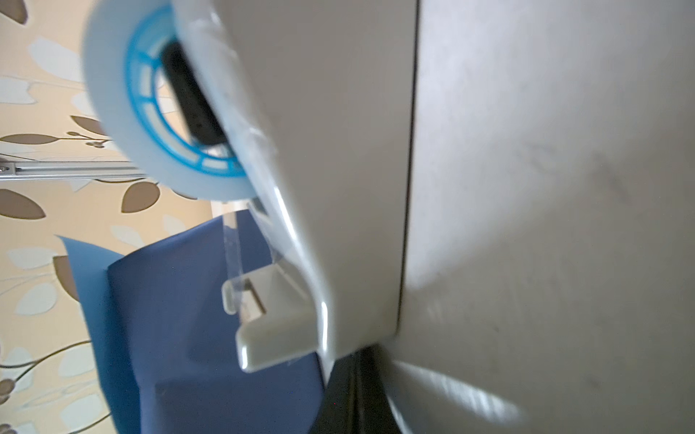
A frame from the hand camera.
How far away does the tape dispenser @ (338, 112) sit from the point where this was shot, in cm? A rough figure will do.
~5 cm
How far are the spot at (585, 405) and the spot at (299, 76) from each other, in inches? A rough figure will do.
~3 in
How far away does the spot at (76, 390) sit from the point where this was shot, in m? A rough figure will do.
~0.55 m
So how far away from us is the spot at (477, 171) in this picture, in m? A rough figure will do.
~0.05 m
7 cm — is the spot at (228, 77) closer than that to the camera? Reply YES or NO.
YES
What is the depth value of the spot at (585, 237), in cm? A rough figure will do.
~4 cm
